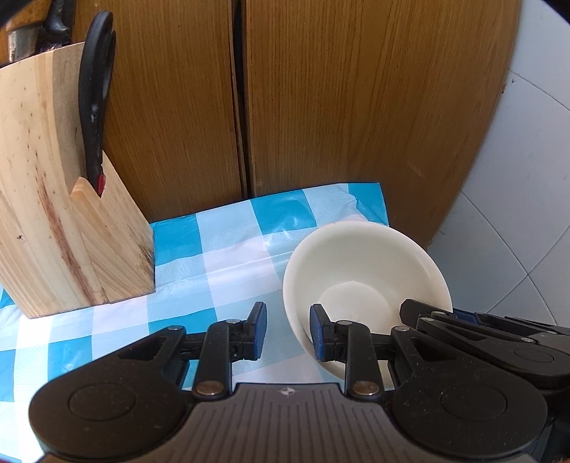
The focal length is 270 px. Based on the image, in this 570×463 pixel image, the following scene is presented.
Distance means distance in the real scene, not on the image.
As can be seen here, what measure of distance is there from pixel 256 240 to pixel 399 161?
201 millimetres

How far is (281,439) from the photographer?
0.04 metres

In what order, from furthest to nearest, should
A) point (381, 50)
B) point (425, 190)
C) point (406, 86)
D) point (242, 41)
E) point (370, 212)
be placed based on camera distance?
point (425, 190) → point (370, 212) → point (406, 86) → point (381, 50) → point (242, 41)

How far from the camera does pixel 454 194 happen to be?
0.40 meters

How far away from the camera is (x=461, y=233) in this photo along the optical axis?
0.43 meters

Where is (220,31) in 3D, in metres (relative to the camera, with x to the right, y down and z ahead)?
(-0.048, -0.156, 0.140)

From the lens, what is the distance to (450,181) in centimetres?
36.3

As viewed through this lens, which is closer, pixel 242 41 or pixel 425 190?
pixel 242 41

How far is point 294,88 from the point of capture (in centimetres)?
19.0

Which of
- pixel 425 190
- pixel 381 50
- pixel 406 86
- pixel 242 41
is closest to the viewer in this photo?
pixel 242 41

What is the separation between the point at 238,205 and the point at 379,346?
0.20 metres

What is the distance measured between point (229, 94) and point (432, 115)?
0.755 ft

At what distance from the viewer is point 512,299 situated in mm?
324

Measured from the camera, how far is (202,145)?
208mm

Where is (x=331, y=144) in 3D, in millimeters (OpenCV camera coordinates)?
(43, -102, 246)

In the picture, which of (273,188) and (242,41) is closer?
(242,41)

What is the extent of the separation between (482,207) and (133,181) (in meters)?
0.50

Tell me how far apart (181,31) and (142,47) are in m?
0.03

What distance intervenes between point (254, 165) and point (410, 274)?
16.4 centimetres

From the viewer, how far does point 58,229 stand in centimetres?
12.4

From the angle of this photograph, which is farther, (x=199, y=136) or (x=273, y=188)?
(x=273, y=188)

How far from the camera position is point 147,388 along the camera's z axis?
54 mm

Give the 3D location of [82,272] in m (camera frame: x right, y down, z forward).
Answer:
(-0.154, 0.019, 0.155)
